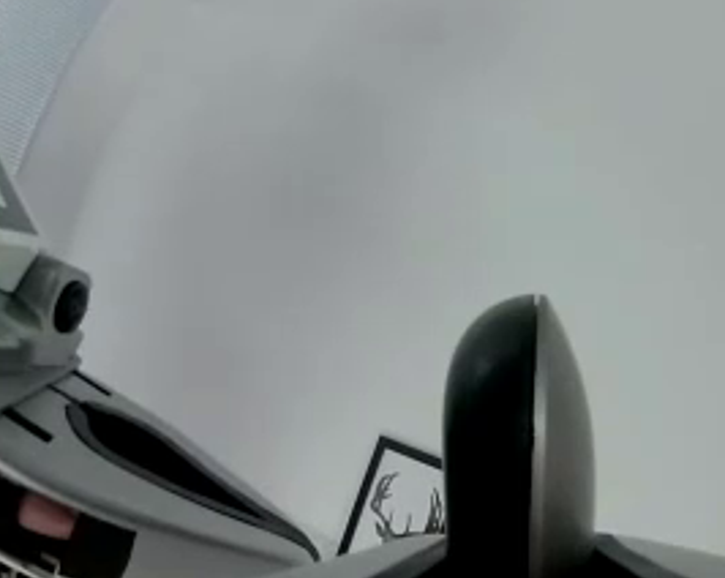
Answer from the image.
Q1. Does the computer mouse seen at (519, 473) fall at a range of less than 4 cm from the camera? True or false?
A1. False

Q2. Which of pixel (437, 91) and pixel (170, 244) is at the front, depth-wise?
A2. Pixel (437, 91)

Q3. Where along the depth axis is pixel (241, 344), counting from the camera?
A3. 84.5 cm

